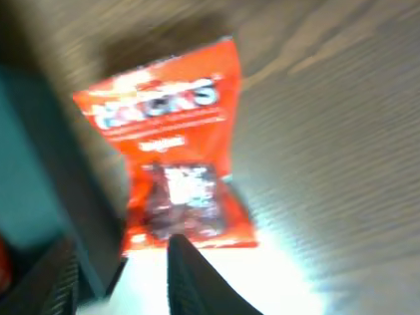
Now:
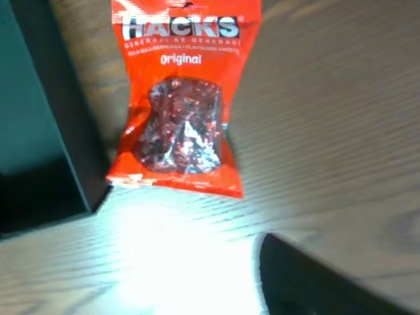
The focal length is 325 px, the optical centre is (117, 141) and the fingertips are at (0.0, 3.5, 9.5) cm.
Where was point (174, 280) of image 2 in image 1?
out of view
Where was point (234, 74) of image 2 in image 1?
[222, 141]
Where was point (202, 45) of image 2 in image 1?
[179, 121]
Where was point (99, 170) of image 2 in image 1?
[111, 243]
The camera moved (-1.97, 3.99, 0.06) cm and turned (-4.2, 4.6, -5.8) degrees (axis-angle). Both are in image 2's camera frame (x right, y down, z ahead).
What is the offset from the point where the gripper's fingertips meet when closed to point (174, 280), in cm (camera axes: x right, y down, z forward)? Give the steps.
Match in image 1: out of view, so can't triangulate
Estimated depth ~ 31.2 cm
Right of the camera ~ 5.5 cm
Down from the camera ~ 13.5 cm
Offset = (right, down, depth) - fingertips = (5.5, 13.5, 31.2) - (0.0, 3.5, 9.5) = (5.5, 10.0, 21.7) cm
Would closing now pinch that exact spot? no
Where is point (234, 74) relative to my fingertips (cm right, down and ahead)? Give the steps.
Match in image 1: (222, 141)
Lens distortion: small
Without the rotation = (222, 141) rotated by (4.2, -4.6, 5.8) degrees = (195, 127)
Disparity in y = 127 - 74 = 53 px
Pixels from centre = 127 - 141 = -14 px
Depth = (focal length * move down - pixels from centre * move ahead) / disparity = (325 * 3.99 - (-14) * 0.06) / 53 = (1296.75 - (-0.84)) / 53 = 1297.59 / 53 = 24.5 cm
Right of the camera = (x - centre x) * depth / focal length = (234 - 117) * 24.5 / 325 = 8.8 cm
Down from the camera = (y - centre y) * depth / focal length = (74 - 141) * 24.5 / 325 = -5.1 cm
Offset = (right, down, depth) - fingertips = (8.8, -5.1, 24.5) - (0.0, 3.5, 9.5) = (8.8, -8.6, 15.0) cm
Would closing now pinch that exact spot? no
